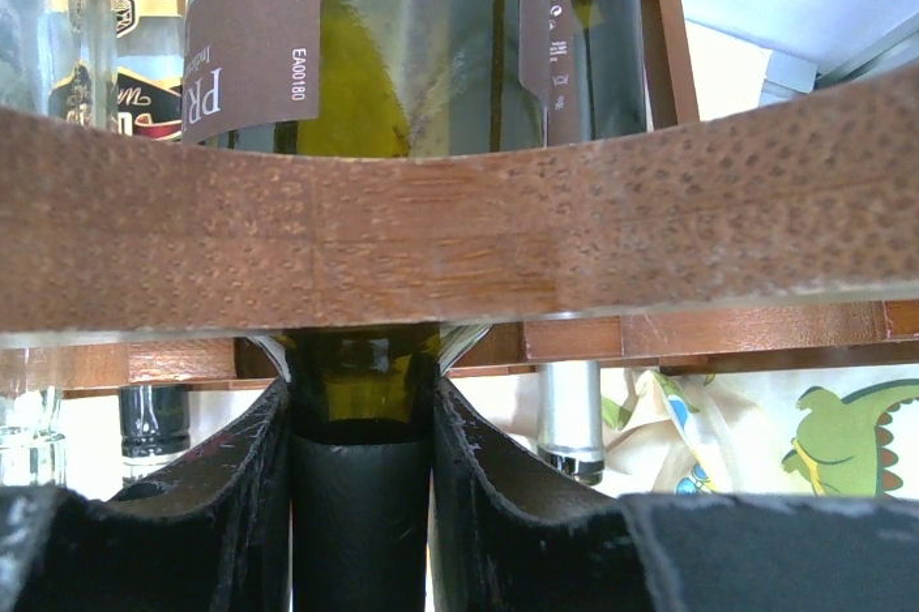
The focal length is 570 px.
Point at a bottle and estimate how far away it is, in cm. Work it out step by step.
Pixel: (155, 441)
Edge pixels: (122, 436), (188, 432)
Size in pixels = sqrt((188 - 122)^2 + (436 - 432)^2) = 66 px
Physical size: about 2.7 cm
Distance from the camera = focal length * physical size / size in pixels = 570 * 2.7 / 66 = 23.3 cm
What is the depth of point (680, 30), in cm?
28.6
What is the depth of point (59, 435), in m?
0.149
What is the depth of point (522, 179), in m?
0.052
